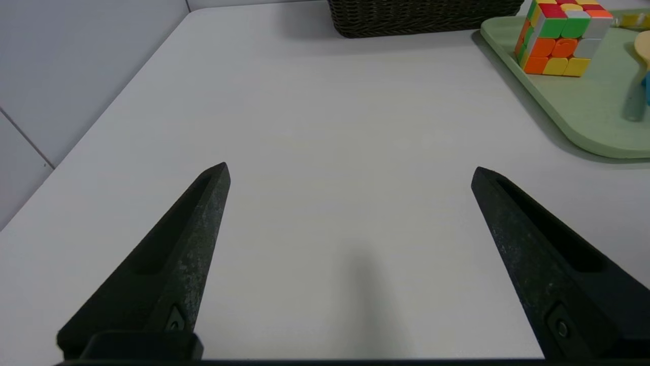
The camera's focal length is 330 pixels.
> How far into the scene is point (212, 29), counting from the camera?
19.3in.
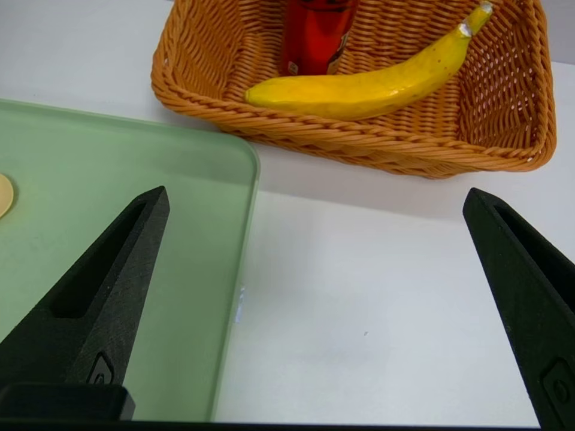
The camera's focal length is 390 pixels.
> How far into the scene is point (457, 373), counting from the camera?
11.7in.
